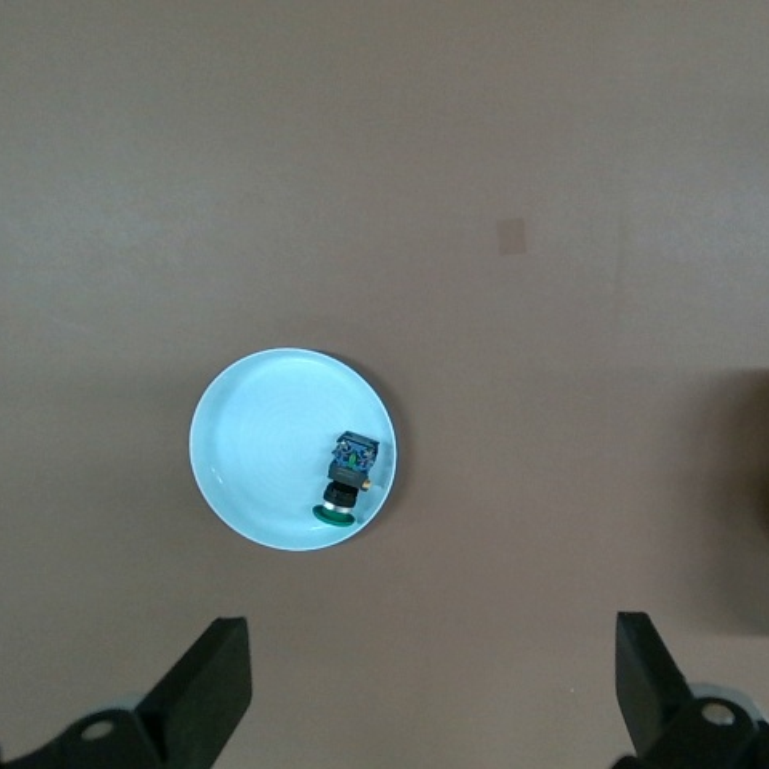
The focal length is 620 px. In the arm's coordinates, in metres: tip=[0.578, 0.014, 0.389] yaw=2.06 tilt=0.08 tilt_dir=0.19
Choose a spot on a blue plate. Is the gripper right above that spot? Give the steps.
Blue plate: at (269, 417)
Going straight down, the gripper lands at: (475, 389)
Offset right in the image ~ -0.184 m
Offset up in the image ~ -0.021 m
Image right, in the arm's axes = (cos(yaw), sin(yaw)) = (cos(2.06), sin(2.06)) = (-0.470, 0.883)
Image up, in the arm's axes = (-sin(yaw), cos(yaw)) = (-0.883, -0.470)
Move = offset right * image right + offset up * image up = -0.184 * (-0.470, 0.883) + (-0.021) * (-0.883, -0.470) = (0.105, -0.153) m
New position = tip + move = (0.578, 0.014) + (0.105, -0.153) = (0.683, -0.139) m
Distance to move = sqrt(0.105**2 + (-0.153)**2) = 0.186 m
Lined up (within 0.02 m)? 0.186 >= 0.02, so no
